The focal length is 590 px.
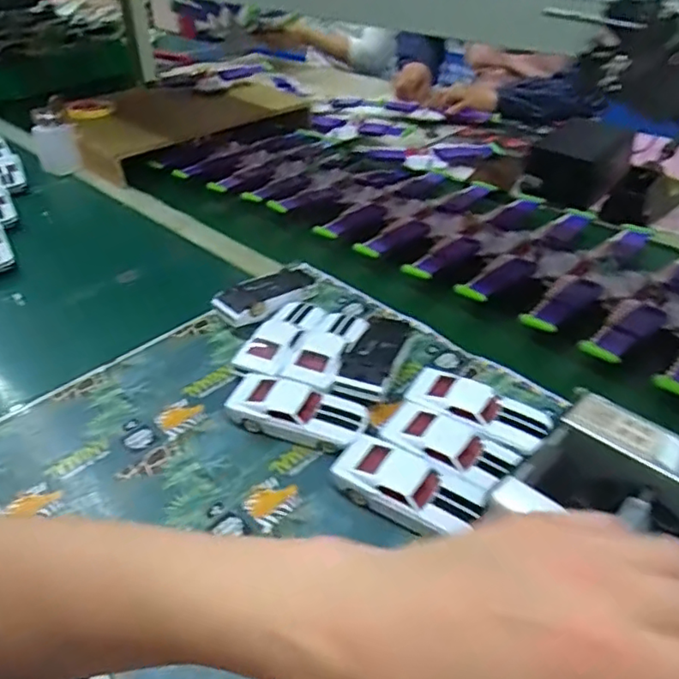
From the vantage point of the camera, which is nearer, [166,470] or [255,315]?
[166,470]

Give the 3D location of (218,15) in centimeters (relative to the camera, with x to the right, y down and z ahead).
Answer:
(-31.7, -84.9, 154.0)

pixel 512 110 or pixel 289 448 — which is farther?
pixel 512 110

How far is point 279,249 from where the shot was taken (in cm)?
96.8

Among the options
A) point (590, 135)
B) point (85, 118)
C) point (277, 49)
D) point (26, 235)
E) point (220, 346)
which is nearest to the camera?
point (220, 346)

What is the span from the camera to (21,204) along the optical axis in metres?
1.013

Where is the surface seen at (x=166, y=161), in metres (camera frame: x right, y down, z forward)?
(-0.316, -0.325, 1.077)

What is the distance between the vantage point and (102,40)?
157.8 cm

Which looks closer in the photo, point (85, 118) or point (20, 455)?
point (20, 455)

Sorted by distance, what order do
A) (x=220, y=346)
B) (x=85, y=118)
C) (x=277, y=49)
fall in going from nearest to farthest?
(x=220, y=346)
(x=85, y=118)
(x=277, y=49)

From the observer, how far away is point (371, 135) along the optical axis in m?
1.142

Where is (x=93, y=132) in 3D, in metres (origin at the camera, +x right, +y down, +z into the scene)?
(-0.472, -0.396, 1.127)

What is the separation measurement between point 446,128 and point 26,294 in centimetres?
86.6

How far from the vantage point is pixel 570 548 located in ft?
0.655

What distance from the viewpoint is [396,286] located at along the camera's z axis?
0.783 metres

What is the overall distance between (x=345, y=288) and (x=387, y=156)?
395 mm

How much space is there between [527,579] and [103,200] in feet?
3.328

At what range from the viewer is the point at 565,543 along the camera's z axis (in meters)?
0.202

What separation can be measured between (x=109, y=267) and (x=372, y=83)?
1.199 m

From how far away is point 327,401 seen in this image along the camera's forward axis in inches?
22.21

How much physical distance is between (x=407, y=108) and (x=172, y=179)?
0.519 m

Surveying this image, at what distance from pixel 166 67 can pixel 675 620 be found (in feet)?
6.395

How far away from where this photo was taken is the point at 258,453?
21.43 inches
